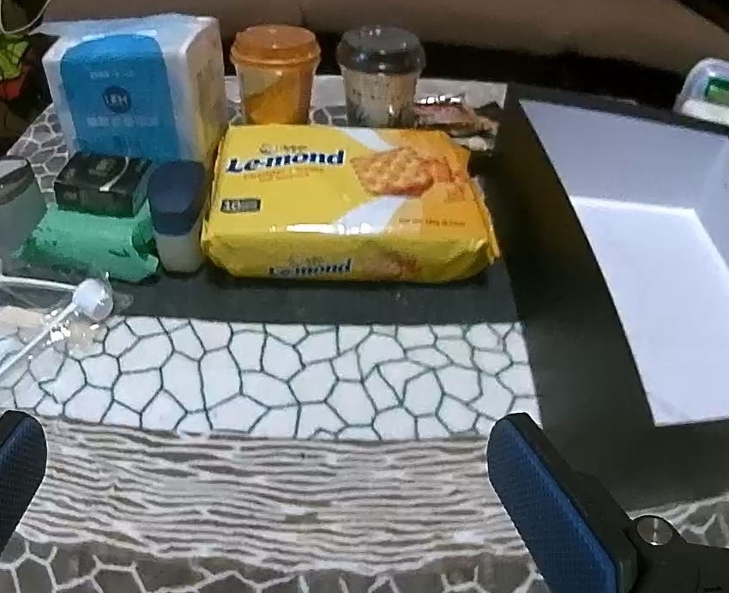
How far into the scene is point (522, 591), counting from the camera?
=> Maybe 27.3 cm.
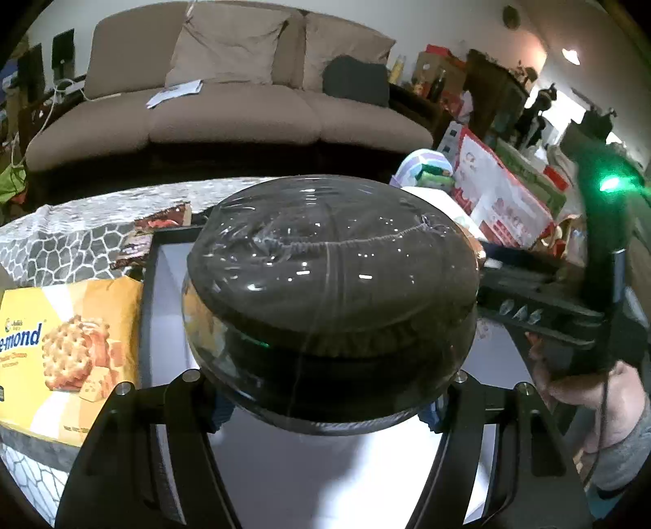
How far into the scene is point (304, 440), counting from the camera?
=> Maybe 18.1 cm.
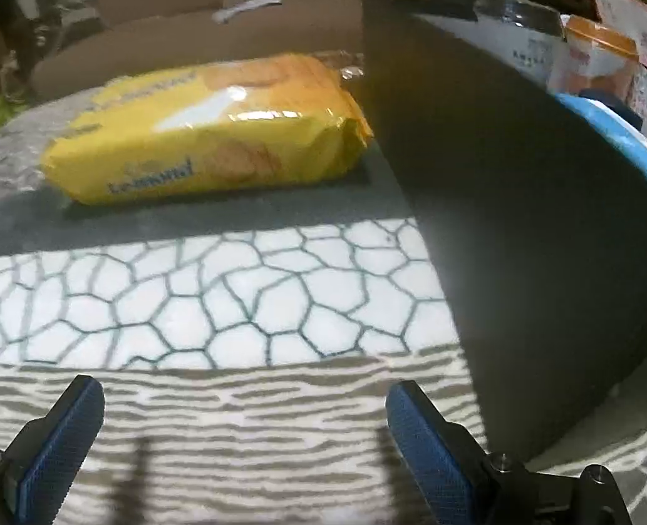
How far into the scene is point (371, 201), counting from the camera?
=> Maybe 21.3 cm.
